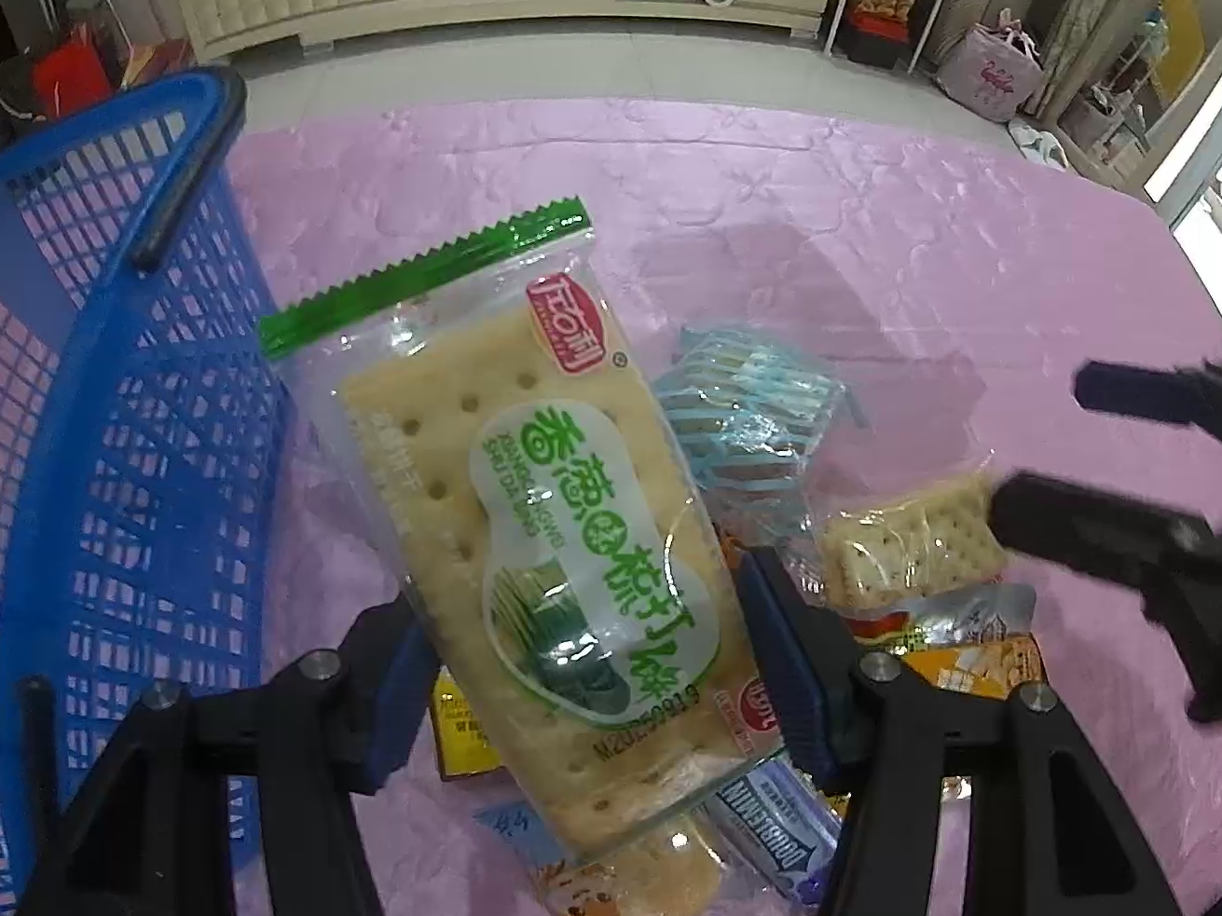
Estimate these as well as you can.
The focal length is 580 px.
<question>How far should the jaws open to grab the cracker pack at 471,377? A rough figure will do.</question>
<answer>approximately 5 cm</answer>
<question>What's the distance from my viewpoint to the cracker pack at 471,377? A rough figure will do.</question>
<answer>approximately 9 cm</answer>
